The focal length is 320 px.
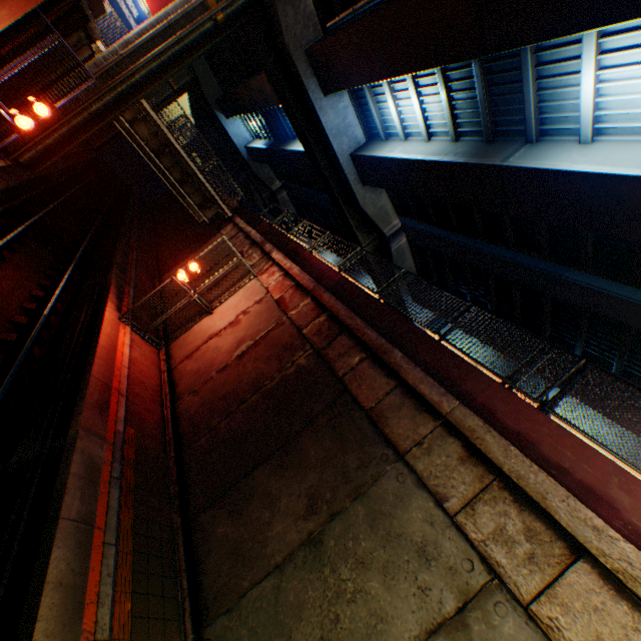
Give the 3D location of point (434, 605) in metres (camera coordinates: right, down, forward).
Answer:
(1.56, 3.91, 4.40)

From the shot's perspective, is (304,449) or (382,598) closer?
(382,598)

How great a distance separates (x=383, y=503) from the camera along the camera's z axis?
5.52 meters

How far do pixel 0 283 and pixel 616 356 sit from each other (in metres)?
23.8

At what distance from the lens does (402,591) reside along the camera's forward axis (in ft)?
15.3

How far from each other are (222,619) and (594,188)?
44.4 ft

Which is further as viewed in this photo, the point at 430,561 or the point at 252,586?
the point at 252,586

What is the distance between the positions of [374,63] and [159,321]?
43.8 feet

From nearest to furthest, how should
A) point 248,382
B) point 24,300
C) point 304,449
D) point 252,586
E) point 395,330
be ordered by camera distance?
point 252,586
point 304,449
point 395,330
point 248,382
point 24,300

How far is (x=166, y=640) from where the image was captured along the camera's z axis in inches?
206

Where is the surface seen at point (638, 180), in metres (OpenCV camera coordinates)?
(8.07, -3.55, 8.13)

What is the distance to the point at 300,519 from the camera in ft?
19.8

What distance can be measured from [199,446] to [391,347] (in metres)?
5.70

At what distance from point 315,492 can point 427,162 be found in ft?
45.7

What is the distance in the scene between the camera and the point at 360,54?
13.1 meters

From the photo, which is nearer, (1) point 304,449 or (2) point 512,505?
(2) point 512,505

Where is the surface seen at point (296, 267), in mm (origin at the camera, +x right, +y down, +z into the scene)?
(-878, -1962, 11961)

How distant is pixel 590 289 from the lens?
14883 mm

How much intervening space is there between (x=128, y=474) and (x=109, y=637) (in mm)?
2900

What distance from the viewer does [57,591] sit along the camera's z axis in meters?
4.45

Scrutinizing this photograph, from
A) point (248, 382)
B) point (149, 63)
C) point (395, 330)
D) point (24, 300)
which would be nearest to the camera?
point (395, 330)

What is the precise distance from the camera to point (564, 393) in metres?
5.51

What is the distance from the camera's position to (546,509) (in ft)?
14.2
